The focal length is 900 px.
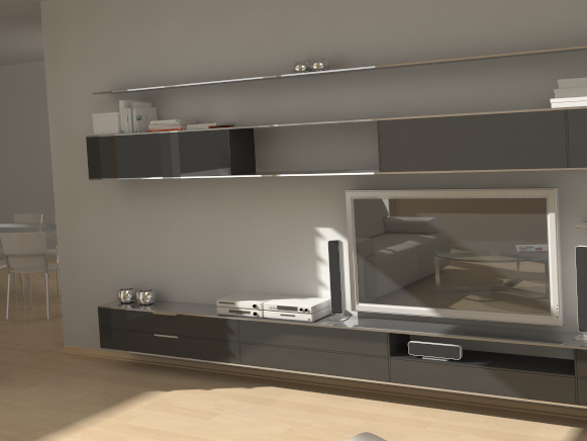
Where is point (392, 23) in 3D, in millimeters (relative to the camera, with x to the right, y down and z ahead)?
(576, -1148, 5251)

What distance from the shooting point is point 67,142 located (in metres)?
6.64

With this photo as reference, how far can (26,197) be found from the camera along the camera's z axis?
40.1 ft

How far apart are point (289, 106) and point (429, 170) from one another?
1.14 metres

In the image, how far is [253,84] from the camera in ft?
18.9

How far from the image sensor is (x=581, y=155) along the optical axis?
4.54m

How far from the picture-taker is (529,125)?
4.64m

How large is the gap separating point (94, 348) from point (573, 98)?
3951 millimetres

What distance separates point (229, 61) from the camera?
583 centimetres

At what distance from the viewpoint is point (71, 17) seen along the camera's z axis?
6.47 m

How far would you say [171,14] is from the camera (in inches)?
237

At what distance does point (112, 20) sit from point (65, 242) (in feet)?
5.68

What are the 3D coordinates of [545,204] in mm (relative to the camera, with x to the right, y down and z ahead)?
(1324, -86, 4869)

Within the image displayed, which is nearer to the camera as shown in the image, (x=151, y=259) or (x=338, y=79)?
(x=338, y=79)

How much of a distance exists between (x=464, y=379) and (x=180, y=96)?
2634 mm

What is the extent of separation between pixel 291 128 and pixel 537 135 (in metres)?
1.63

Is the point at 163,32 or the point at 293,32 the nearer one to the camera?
the point at 293,32

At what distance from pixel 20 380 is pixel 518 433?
10.9 ft

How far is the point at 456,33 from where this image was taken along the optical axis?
5.08 metres

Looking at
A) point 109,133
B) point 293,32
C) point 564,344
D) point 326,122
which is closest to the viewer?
point 564,344

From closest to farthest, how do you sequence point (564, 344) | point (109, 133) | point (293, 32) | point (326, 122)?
point (564, 344) < point (326, 122) < point (293, 32) < point (109, 133)

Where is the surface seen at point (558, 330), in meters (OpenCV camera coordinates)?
(1.42, 0.59, 5.01)

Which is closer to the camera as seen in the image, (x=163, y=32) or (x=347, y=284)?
(x=347, y=284)
